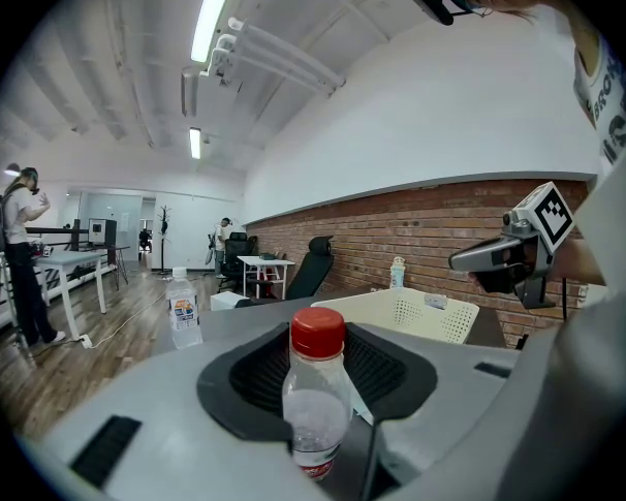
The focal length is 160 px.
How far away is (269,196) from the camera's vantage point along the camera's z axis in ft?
8.601

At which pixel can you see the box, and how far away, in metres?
(416, 311), 0.417 metres

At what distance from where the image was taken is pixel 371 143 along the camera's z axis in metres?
1.010

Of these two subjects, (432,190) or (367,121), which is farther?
(367,121)

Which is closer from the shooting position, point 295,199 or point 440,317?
point 440,317

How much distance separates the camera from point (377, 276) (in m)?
1.120

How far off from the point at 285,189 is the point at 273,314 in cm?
193.1

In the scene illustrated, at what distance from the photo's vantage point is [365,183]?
107.0 centimetres

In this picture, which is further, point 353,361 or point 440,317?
point 440,317

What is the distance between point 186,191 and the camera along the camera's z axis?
3485mm

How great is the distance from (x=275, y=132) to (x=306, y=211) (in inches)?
82.24

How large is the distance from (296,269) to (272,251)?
89.0 centimetres

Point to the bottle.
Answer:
[316, 400]

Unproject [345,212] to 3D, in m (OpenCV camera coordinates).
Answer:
(0.300, -0.354, 1.399)

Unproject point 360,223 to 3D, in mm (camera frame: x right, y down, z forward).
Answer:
(394, -226, 1266)

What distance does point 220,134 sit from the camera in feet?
8.407

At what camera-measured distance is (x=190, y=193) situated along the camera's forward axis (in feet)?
11.687

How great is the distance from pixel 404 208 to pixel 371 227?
0.974 feet

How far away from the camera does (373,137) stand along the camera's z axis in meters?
0.993
